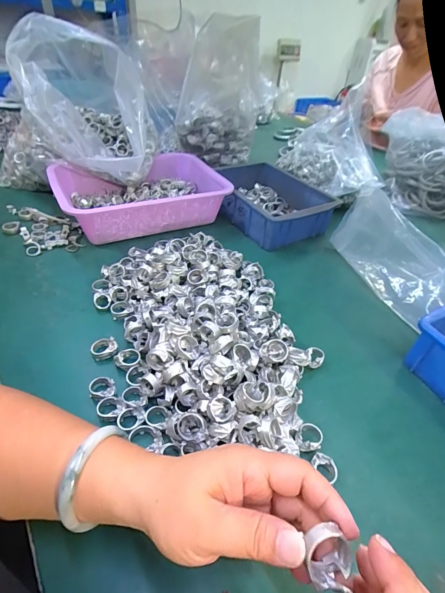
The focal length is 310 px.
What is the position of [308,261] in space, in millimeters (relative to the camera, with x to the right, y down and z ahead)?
(154, -61, 560)

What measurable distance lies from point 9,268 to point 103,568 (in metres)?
0.41

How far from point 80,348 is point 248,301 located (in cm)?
22.4

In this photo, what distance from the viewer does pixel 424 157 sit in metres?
0.74

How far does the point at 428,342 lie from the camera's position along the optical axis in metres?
0.37

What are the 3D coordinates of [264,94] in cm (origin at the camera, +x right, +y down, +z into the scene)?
(15.5, -74.6, 116.2)

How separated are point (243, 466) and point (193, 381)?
0.470ft

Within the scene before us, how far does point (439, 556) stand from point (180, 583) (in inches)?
8.24

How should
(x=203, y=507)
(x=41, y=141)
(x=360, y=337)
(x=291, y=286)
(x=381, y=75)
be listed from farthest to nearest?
(x=381, y=75), (x=41, y=141), (x=291, y=286), (x=360, y=337), (x=203, y=507)

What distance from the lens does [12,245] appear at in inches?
20.60

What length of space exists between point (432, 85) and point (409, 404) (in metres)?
1.17

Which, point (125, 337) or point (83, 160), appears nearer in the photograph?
point (125, 337)

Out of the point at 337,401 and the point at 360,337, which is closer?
the point at 337,401

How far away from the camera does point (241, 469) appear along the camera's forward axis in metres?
0.19

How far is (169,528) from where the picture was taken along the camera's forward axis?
174 millimetres

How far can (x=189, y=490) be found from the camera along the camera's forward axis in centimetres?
18.2

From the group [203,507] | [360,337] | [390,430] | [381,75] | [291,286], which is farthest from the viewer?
[381,75]

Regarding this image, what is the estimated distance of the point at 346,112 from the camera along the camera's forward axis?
2.281ft

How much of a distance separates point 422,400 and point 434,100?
3.770 ft

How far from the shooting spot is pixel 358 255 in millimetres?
579

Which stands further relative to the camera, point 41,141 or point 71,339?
point 41,141

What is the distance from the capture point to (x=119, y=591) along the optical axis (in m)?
0.23

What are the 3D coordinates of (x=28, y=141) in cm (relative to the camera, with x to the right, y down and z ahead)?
(-36.7, -29.5, 59.8)
